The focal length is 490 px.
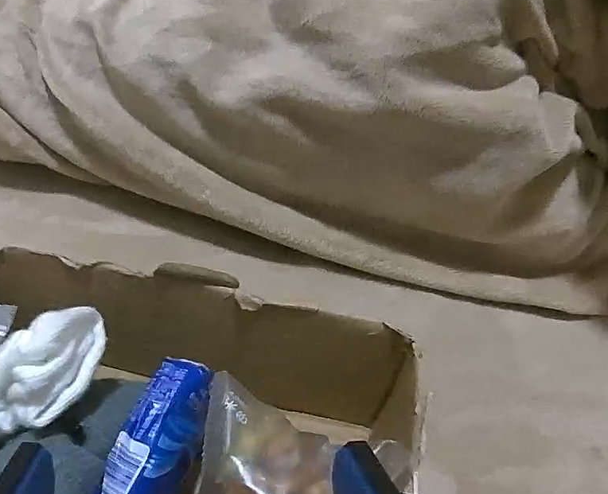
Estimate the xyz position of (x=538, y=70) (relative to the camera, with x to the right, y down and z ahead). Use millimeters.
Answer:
(157, -117, 280)

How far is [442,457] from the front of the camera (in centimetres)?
22.6

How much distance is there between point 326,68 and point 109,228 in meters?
0.181

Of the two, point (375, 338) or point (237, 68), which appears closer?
point (375, 338)

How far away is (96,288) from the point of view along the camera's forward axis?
0.203 meters

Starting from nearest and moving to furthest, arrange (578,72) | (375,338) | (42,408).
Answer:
(42,408) < (375,338) < (578,72)

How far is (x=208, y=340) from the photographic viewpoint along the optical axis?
0.208m

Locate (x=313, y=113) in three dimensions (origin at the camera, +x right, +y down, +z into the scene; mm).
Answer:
(8, -74, 266)

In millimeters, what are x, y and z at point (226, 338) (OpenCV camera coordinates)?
(-33, 39, 206)

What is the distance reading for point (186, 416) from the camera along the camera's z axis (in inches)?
6.17

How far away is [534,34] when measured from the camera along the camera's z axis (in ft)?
0.862

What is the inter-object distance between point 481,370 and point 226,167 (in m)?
0.196

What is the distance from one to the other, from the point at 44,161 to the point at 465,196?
11.45 inches

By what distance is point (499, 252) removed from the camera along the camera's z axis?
301 millimetres

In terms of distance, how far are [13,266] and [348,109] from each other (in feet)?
0.618

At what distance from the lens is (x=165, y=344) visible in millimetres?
214

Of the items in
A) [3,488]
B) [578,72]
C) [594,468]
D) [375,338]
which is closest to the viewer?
[3,488]

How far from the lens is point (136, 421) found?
0.150 meters

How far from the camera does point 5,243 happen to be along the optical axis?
29.9 centimetres

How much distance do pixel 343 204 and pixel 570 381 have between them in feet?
0.600

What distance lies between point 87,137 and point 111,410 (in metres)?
0.205

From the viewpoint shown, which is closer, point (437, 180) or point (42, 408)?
point (42, 408)

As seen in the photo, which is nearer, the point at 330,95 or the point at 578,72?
the point at 330,95
